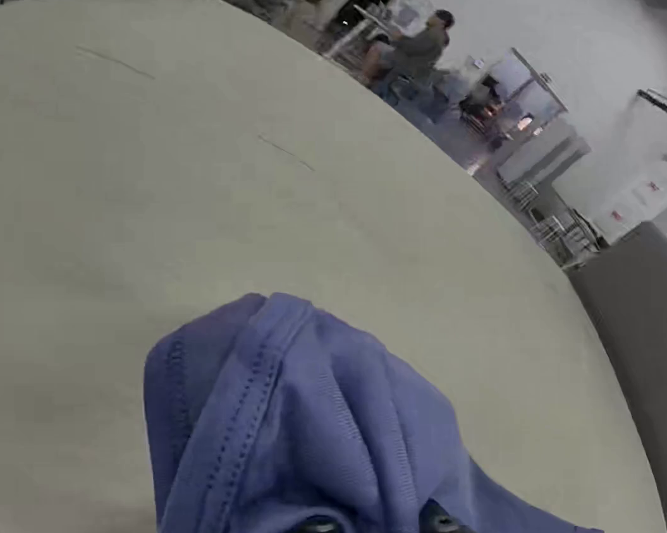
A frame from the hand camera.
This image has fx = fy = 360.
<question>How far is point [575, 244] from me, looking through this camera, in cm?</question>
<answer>641.6</answer>
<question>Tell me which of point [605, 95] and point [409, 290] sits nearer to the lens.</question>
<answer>point [409, 290]</answer>
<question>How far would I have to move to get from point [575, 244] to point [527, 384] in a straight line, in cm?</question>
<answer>758.5</answer>
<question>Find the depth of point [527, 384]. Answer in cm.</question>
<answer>49.5</answer>
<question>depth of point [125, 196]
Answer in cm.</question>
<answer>27.9</answer>
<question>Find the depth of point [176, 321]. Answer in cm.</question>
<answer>23.4</answer>
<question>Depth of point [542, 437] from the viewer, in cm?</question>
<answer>41.7</answer>
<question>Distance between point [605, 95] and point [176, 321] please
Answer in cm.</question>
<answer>855.1</answer>
